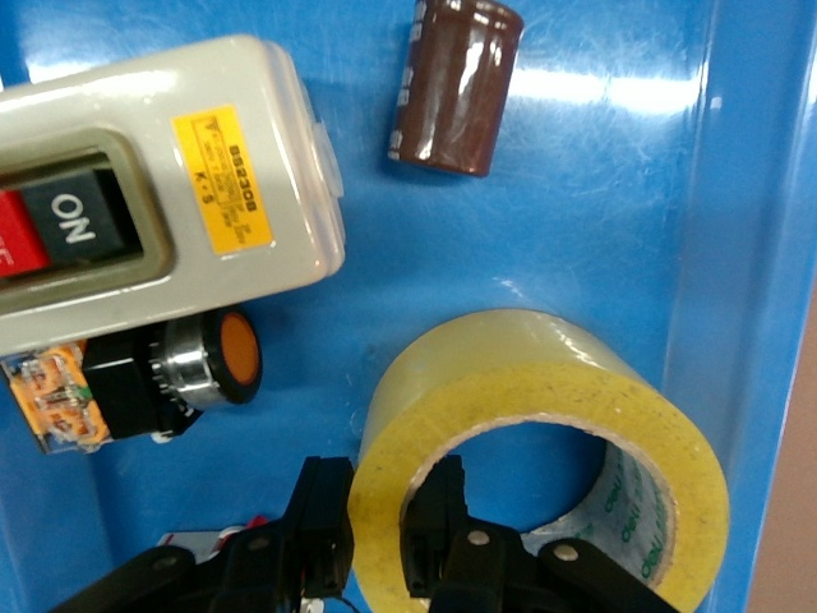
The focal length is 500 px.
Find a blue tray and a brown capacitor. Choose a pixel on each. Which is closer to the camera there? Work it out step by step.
Blue tray: at (642, 211), depth ~ 16.2 cm
Brown capacitor: at (464, 38), depth ~ 12.4 cm
Compare the depths: 12.4 < 16.2
Closer: brown capacitor
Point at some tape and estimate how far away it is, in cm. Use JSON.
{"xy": [487, 370], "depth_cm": 11.9}
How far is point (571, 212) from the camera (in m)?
0.162
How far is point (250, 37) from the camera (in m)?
0.105
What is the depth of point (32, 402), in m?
0.147
